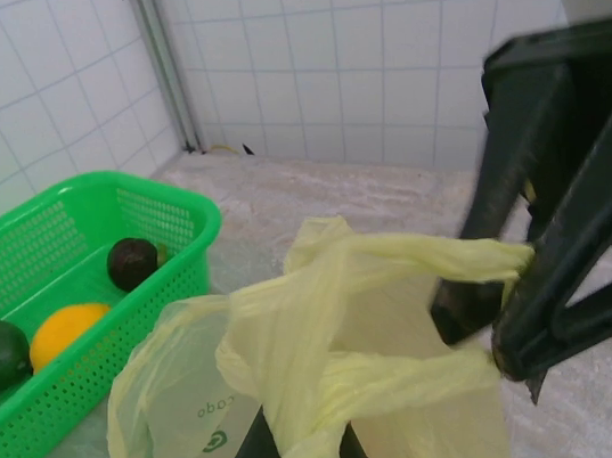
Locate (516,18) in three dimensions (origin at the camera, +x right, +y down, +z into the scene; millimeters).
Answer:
(259, -258, 557)

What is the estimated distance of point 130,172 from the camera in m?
0.734

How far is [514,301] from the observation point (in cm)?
9.6

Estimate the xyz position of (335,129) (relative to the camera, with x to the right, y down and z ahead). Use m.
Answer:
(0.048, -0.164, 0.741)

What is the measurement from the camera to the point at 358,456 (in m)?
0.060

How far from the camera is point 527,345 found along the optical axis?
0.313ft

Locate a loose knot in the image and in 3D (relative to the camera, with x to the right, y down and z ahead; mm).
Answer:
[284,364], at (-4, 27, 89)

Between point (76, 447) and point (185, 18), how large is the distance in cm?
62.8

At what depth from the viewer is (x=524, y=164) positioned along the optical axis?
11.6cm

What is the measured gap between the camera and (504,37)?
57.4 centimetres

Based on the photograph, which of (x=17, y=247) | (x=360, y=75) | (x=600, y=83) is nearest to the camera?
(x=600, y=83)

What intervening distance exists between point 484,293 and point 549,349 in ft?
0.071

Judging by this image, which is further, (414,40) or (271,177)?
(271,177)

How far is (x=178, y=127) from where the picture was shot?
0.819 meters

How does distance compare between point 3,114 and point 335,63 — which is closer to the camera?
point 3,114

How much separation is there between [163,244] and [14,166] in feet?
0.724

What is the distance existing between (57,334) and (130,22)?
1.722 feet

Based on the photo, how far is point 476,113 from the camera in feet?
2.110
